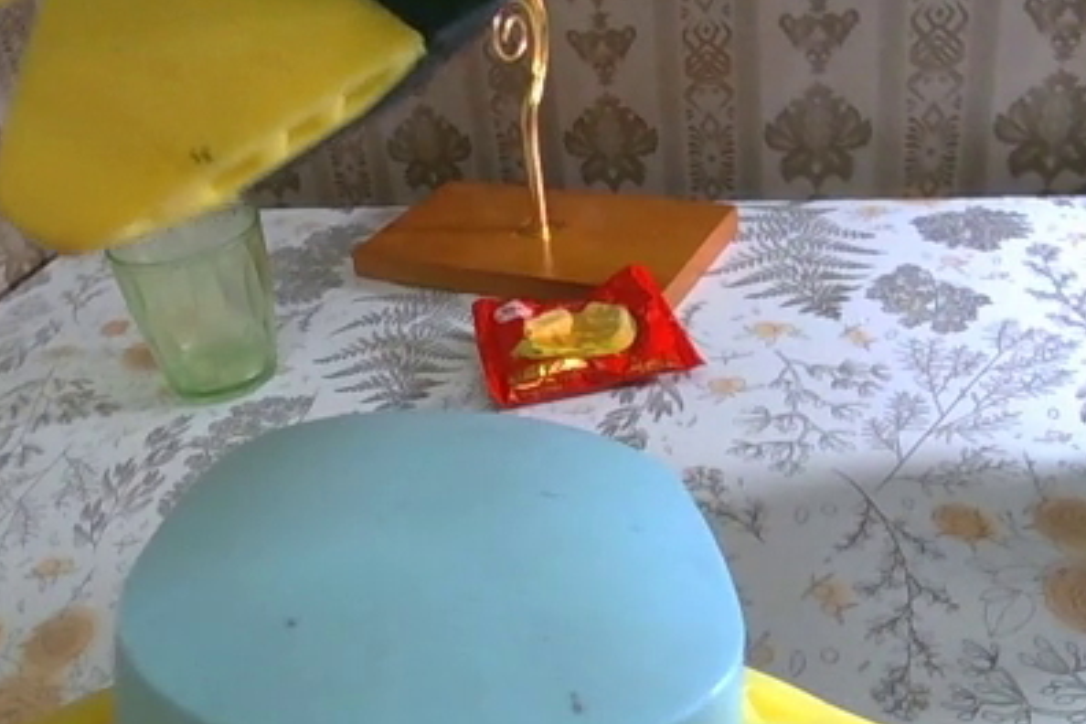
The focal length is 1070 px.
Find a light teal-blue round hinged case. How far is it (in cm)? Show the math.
Location: (429, 651)
Endpoints: (116, 703), (741, 703)
Size in pixels = 741 - 116 = 625 px
True size: about 3.6 cm
Distance = focal length * true size / size in pixels = 1070 * 3.6 / 625 = 6.2 cm
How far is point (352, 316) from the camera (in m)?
0.65
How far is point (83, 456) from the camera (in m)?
0.56
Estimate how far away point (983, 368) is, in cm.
49.3
